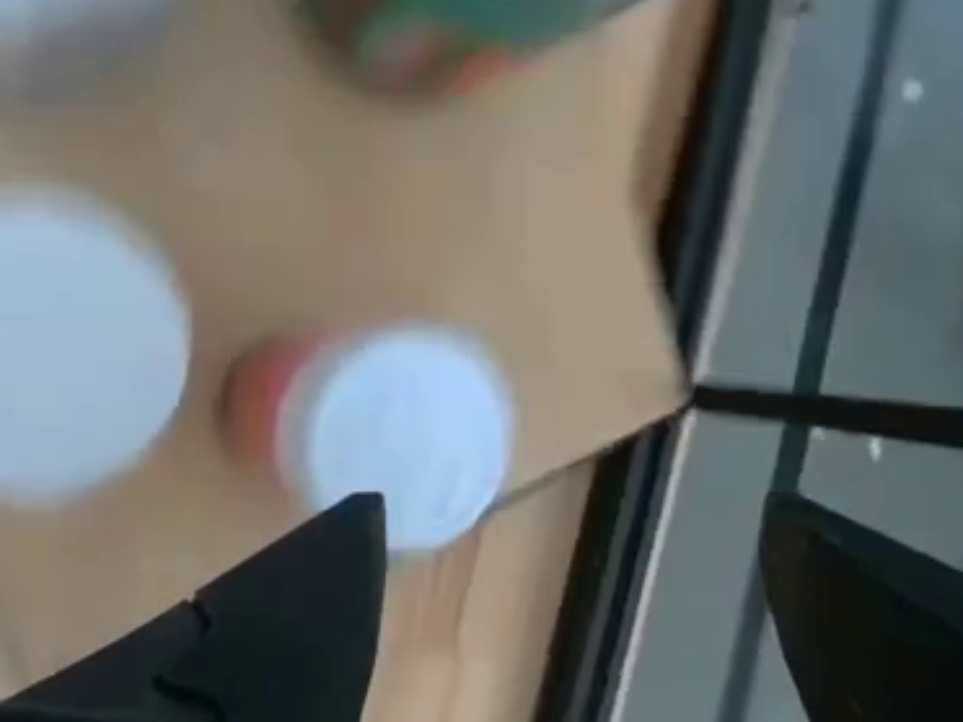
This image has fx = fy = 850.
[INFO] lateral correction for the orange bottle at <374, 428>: Left.
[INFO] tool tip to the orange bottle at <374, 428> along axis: 0.037 m.
